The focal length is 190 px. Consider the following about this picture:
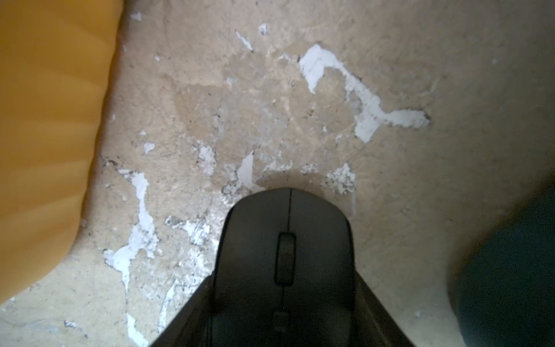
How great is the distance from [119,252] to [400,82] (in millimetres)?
157

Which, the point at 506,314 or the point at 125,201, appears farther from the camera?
the point at 125,201

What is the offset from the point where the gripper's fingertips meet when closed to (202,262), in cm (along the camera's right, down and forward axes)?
(-3.8, -0.8, 0.5)

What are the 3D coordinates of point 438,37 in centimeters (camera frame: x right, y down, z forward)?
(6.8, -5.3, 8.1)

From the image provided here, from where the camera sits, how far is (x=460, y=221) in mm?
90

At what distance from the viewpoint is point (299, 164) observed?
0.299ft

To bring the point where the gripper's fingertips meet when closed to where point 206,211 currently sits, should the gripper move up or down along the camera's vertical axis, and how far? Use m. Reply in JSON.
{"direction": "up", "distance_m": 0.033}

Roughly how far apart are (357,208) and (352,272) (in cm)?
2.8

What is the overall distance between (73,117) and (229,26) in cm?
7.1

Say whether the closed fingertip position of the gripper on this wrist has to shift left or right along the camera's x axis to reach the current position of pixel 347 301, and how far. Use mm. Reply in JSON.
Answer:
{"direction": "right", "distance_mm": 26}

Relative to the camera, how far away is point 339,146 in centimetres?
8.9

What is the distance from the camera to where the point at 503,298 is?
70 mm

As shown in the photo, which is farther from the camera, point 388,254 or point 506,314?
point 388,254

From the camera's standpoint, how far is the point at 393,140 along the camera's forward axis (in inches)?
3.43

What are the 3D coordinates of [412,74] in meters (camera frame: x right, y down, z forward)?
(0.058, -0.039, 0.083)

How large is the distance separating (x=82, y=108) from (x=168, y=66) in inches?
1.45

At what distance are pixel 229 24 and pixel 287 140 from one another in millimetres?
53

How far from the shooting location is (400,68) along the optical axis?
83mm

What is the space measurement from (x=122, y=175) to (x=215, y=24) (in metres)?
0.080

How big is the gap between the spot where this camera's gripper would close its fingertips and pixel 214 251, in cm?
3.5

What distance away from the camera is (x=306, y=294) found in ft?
0.233

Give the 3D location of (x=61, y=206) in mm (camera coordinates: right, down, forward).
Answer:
(-92, 14, 83)

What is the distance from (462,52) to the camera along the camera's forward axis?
81 millimetres

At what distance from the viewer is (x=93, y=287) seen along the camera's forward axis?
0.106 meters
